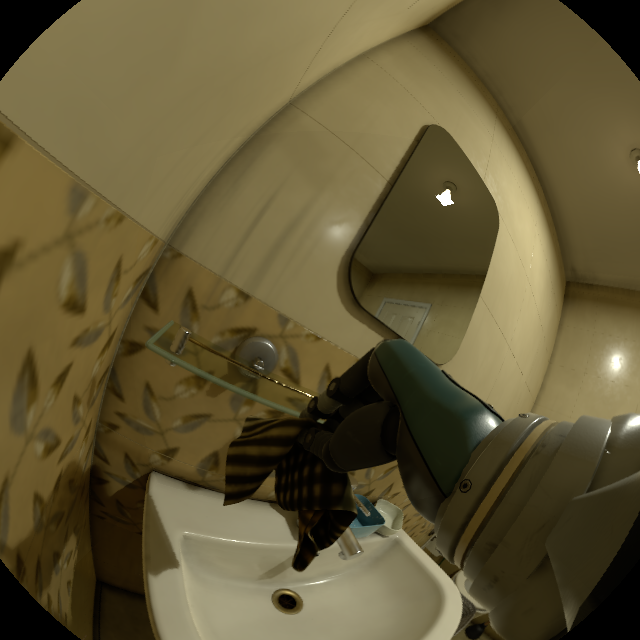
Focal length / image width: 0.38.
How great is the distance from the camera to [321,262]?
0.35 meters

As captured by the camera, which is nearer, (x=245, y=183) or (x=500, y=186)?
(x=245, y=183)

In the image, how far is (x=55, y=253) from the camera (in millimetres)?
66

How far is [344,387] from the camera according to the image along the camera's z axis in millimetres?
152

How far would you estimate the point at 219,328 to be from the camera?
306 millimetres

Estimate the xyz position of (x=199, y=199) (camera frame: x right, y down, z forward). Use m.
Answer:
(-0.161, -0.161, 0.266)

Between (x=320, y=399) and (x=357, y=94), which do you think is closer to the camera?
(x=320, y=399)

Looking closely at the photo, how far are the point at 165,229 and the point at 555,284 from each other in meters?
1.78

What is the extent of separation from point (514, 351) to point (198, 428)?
1023 millimetres

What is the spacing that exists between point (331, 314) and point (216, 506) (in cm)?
38.3

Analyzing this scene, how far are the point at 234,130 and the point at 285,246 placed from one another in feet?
0.57

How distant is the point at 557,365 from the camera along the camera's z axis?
1.03 m

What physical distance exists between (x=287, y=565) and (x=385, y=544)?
263 millimetres

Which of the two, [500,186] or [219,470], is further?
[500,186]

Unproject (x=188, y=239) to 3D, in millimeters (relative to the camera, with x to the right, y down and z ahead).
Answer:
(-172, -105, 271)

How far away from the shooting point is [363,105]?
1.083 feet

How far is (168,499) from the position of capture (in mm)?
244

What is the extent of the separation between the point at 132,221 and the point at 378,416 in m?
0.22

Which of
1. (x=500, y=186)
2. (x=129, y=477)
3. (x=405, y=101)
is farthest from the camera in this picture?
(x=500, y=186)

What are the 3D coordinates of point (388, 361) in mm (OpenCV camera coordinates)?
(34, 21, 116)

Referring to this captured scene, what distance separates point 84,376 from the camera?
0.526 ft

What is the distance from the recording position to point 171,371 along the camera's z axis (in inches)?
11.24

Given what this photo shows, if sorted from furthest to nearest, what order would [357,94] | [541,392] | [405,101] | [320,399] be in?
[541,392]
[405,101]
[357,94]
[320,399]
